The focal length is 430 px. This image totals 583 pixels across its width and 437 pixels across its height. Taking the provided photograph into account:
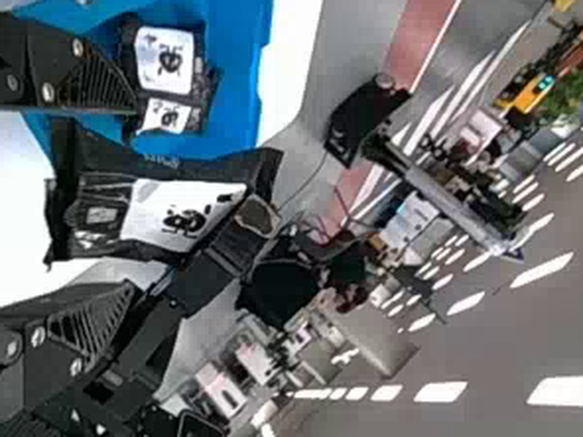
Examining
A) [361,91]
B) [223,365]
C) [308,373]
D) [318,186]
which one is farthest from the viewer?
[308,373]

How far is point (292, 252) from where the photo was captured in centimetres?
507.1

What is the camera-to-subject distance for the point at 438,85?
4.84 m

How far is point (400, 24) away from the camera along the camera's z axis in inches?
113.16

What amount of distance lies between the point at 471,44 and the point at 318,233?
105.76 inches

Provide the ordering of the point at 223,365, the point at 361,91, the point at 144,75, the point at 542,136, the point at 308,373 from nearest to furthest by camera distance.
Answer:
1. the point at 144,75
2. the point at 361,91
3. the point at 223,365
4. the point at 308,373
5. the point at 542,136

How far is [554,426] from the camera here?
3.12m

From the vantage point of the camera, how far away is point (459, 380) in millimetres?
4987

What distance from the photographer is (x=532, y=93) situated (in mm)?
8970

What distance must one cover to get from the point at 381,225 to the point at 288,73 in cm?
831.0

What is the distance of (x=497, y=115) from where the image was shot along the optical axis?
9.12 meters

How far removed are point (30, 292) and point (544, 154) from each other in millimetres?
11242

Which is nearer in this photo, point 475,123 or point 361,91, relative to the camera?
point 361,91

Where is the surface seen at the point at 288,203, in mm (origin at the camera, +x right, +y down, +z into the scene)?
(-35, -146, 4190)

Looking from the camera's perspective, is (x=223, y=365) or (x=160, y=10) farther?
(x=223, y=365)

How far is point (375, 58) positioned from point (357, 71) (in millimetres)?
172

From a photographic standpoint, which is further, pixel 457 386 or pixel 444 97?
pixel 444 97

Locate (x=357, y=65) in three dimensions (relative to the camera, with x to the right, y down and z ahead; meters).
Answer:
(0.444, -1.039, 2.905)

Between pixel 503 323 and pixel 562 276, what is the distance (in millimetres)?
871

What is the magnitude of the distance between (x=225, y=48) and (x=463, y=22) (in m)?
4.00

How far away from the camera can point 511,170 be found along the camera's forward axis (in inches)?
390.22

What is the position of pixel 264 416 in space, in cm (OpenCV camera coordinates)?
(-50.8, 371.7, 798.1)

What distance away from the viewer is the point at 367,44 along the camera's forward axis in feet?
9.07
